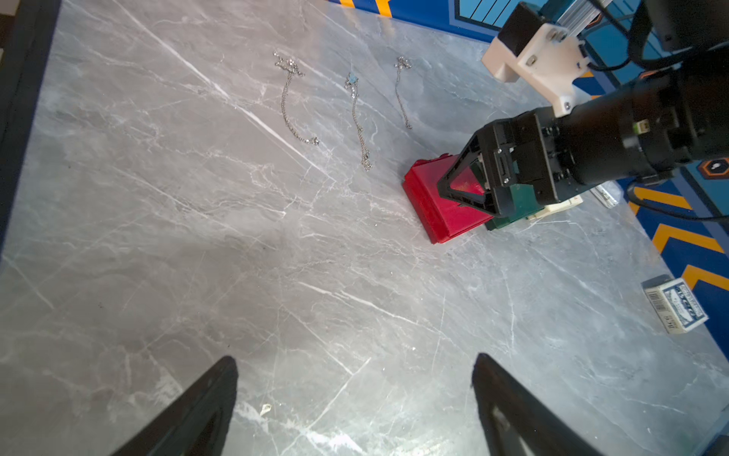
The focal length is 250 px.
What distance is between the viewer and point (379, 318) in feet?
0.813

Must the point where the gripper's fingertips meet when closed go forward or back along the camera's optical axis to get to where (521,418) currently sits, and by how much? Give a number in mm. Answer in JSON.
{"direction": "back", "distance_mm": 24}

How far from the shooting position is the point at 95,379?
16.7 cm

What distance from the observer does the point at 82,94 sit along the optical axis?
0.768 feet

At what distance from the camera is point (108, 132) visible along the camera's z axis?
0.751ft

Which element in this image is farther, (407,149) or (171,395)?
(407,149)

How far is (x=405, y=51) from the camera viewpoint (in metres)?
0.454

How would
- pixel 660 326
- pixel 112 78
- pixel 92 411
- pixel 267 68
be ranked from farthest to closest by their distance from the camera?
pixel 660 326, pixel 267 68, pixel 112 78, pixel 92 411

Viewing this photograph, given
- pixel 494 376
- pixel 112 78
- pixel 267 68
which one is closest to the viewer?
pixel 494 376

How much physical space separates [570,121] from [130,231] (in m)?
0.350

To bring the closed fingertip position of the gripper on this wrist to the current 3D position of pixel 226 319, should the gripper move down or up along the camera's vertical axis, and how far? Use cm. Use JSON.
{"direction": "down", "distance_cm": 2.1}

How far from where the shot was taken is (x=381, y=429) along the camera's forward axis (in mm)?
212

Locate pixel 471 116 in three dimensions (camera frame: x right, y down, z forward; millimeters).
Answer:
(198, -174, 443)

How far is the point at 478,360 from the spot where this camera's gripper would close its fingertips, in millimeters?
45

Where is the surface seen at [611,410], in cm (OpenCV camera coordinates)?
(29.8, 20.5, 29.9)

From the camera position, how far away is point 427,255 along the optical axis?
29.6cm

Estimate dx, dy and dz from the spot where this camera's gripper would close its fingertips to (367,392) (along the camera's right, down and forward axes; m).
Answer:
(0.009, 0.085, 0.124)

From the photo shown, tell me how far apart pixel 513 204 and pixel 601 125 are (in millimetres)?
70

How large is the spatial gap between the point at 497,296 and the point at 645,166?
187mm

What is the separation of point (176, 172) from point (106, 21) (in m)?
0.191

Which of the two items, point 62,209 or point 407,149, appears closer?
point 62,209

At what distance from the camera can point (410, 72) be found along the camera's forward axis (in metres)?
0.433

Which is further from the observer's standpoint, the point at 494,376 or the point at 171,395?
the point at 171,395

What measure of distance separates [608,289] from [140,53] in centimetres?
67.2

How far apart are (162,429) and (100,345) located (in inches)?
6.80

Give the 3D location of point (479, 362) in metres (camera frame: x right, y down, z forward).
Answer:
(0.045, 0.048, 0.094)

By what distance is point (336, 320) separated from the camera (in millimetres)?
233
